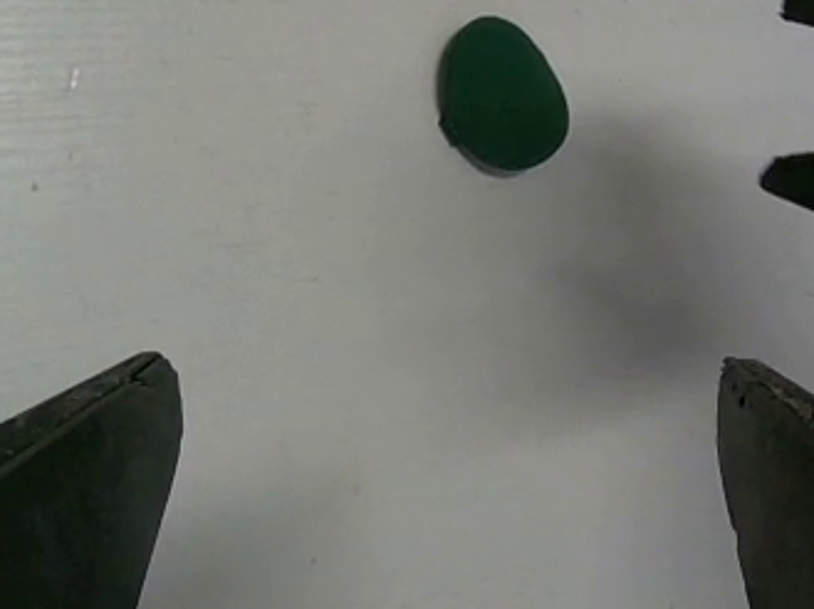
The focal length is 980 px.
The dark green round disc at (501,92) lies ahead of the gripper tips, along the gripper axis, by 17.0 centimeters.
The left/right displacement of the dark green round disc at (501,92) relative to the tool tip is 1.2 centimeters right.
